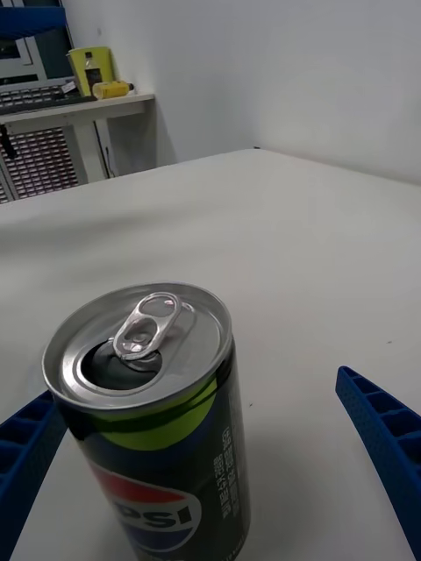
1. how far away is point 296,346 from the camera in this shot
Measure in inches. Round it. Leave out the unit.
9
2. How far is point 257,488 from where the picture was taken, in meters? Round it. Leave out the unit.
0.16
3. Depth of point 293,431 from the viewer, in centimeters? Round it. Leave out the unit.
18
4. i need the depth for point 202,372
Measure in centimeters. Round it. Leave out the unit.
8
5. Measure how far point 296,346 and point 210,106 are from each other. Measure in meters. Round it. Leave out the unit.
0.91
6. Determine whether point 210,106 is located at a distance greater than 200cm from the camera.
no
